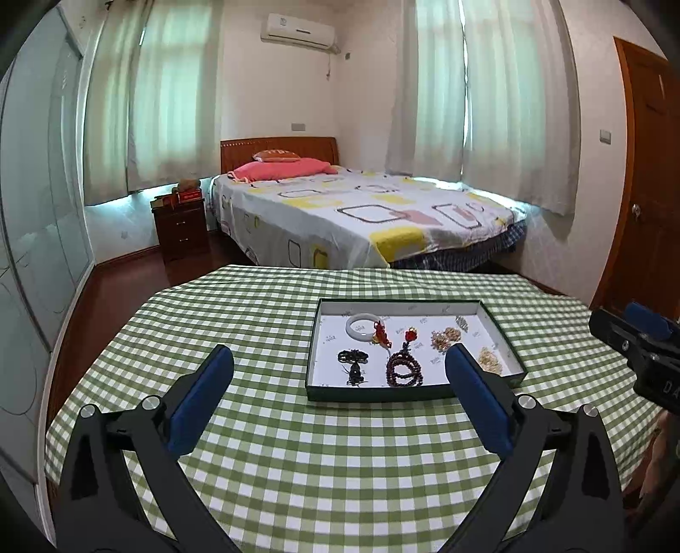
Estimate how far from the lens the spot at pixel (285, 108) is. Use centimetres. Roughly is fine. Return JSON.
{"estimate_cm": 234}
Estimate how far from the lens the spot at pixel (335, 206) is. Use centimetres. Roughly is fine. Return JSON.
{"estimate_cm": 101}
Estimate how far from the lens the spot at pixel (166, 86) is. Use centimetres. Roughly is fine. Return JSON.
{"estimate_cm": 144}
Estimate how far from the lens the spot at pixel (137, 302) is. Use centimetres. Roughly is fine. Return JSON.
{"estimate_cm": 132}
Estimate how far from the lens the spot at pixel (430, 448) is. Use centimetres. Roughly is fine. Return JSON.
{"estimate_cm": 25}
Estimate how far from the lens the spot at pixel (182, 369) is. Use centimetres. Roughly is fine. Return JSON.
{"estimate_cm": 35}
